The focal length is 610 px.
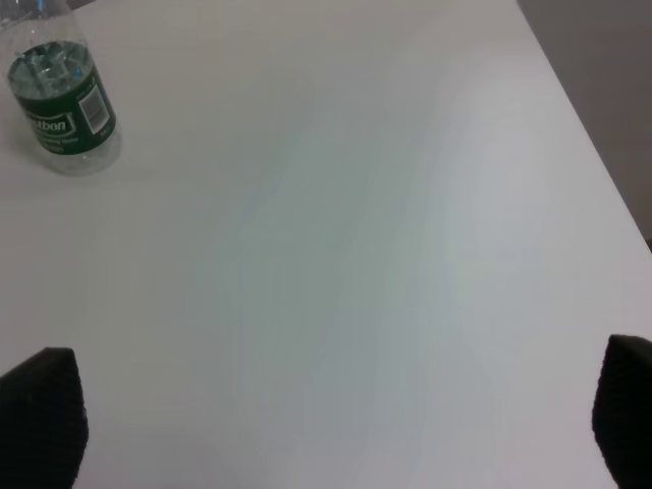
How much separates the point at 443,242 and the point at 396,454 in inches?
5.89

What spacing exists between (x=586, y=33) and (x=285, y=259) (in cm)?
52.8

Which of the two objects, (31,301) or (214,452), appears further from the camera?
(31,301)

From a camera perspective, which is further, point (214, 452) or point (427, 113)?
point (427, 113)

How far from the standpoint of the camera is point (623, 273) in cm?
40.3

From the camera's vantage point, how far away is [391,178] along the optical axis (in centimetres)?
45.5

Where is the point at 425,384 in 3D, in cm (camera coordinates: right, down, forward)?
(5.9, 7.9, 35.8)

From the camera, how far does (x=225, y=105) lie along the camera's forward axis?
505 mm

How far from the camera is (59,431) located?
0.109m

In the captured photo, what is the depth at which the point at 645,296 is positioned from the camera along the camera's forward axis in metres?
0.392

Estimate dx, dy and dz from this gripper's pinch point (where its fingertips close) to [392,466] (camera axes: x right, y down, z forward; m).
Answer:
(0.032, 0.086, 0.211)

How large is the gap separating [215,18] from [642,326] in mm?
441

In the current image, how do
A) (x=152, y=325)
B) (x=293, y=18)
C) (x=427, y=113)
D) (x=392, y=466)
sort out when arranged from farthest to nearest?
1. (x=293, y=18)
2. (x=427, y=113)
3. (x=152, y=325)
4. (x=392, y=466)

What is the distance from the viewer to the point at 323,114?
0.497m

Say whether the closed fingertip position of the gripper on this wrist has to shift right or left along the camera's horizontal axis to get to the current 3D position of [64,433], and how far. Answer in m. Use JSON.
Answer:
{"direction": "left", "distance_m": 0.051}

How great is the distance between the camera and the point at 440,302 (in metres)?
0.391

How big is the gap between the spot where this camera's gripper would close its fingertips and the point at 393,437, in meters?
0.234

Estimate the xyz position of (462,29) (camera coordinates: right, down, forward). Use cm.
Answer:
(12.6, -19.9, 56.3)

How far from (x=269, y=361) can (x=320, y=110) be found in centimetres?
22.5

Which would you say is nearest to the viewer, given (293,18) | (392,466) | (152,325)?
(392,466)

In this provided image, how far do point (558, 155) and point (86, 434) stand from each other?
42.4cm

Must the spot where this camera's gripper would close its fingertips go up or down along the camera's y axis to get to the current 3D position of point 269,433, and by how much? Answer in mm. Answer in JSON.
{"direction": "down", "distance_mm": 72}

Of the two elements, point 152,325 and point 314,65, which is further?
point 314,65

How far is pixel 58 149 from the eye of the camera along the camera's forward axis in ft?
1.426

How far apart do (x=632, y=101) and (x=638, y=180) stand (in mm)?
182

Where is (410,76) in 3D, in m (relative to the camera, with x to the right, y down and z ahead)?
(0.074, -0.146, 0.524)

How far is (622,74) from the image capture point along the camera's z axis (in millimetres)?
783
